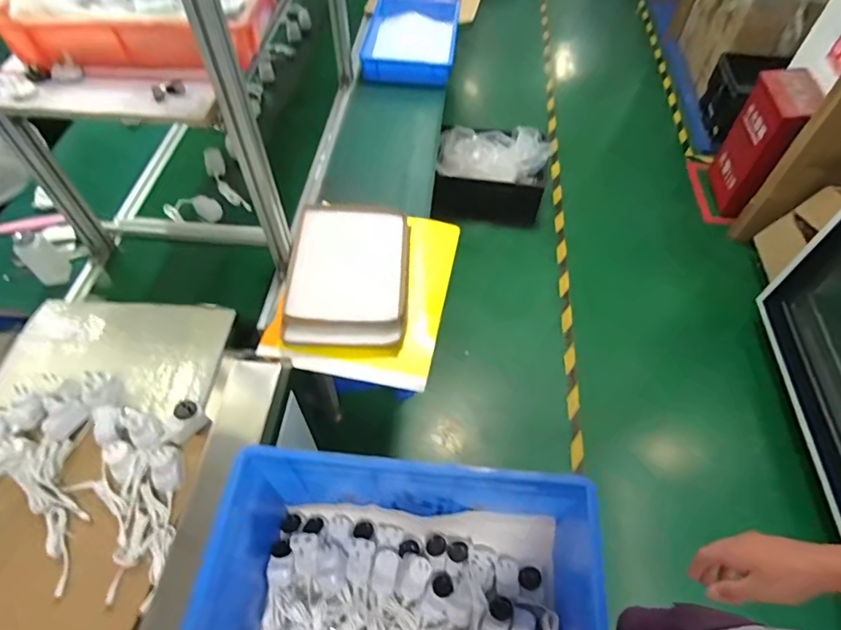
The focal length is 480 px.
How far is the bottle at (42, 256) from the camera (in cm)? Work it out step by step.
Edges: (18, 236), (68, 283)
True span ~ 15.2 cm
Span in the image = sqrt((68 - 18)**2 + (283 - 236)**2) = 69 px
Depth = focal length * true span / span in the image = 480 * 15.2 / 69 = 105.7 cm
